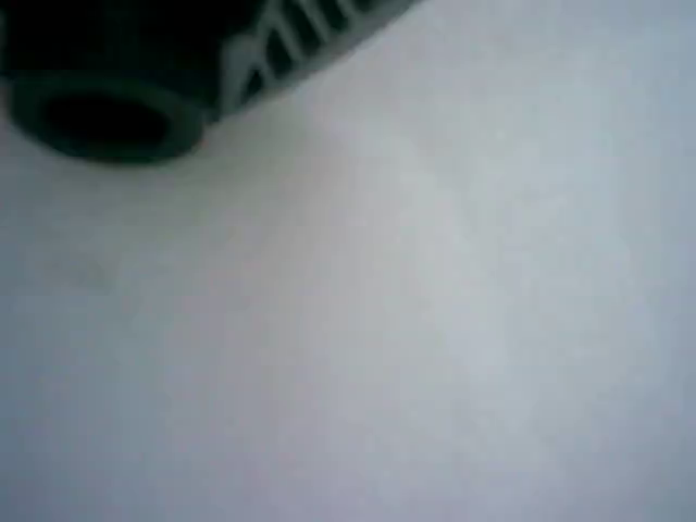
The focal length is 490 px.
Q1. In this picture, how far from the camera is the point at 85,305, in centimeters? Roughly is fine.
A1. 13

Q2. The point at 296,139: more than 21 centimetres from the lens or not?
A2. No

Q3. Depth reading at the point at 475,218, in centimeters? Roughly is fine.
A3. 12

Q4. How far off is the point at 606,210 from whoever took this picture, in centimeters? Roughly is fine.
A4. 12

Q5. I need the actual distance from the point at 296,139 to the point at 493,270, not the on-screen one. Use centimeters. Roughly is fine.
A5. 6

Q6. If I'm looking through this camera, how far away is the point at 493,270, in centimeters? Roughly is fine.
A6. 13

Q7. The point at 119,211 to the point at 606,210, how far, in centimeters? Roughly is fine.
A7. 12

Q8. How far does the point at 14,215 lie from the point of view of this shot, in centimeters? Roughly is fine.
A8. 12

